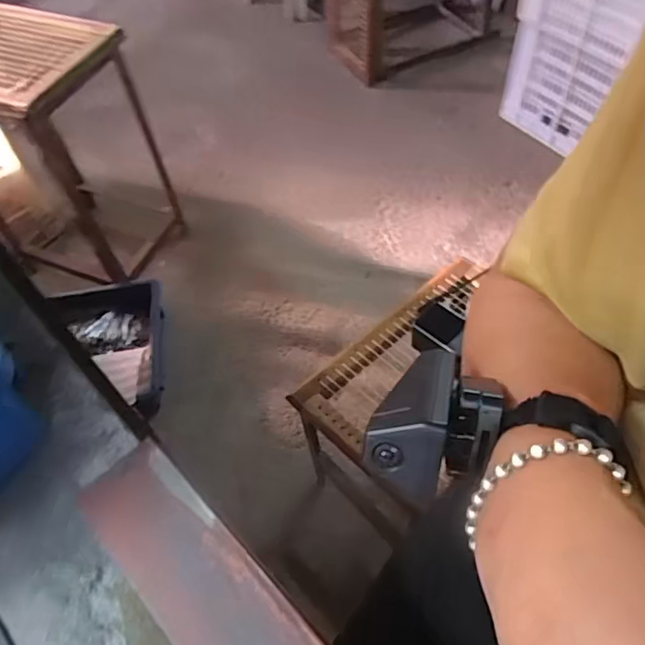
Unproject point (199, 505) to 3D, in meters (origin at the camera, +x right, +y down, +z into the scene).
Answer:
(-0.062, 0.093, 0.273)

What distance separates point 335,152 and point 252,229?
0.43 metres

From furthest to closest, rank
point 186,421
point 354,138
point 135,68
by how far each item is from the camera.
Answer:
point 135,68 → point 354,138 → point 186,421

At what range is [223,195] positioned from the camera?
1.42 metres

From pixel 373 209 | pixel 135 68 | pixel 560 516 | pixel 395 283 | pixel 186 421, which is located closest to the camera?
pixel 560 516

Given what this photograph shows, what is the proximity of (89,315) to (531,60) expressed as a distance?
1.18 meters

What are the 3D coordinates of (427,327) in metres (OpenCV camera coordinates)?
(0.131, 0.008, 0.685)

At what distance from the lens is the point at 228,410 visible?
1.06m

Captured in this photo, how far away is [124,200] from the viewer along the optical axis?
4.563 ft

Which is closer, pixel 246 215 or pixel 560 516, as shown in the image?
pixel 560 516

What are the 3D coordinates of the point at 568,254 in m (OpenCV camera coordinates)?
(0.105, -0.028, 0.237)

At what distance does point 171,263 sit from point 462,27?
1.25m

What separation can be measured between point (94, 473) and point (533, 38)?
1378 mm

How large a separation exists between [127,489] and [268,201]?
46.88 inches

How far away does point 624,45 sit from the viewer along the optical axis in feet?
3.57

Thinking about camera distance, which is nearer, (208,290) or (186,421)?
(186,421)

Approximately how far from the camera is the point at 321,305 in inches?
45.91

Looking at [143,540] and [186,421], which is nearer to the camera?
[143,540]

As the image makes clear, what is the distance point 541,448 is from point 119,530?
8.23 inches

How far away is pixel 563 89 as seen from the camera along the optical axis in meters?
1.33

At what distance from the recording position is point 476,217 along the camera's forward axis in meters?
1.28

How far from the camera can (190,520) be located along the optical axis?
0.883ft

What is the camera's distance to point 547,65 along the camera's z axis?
132.9cm
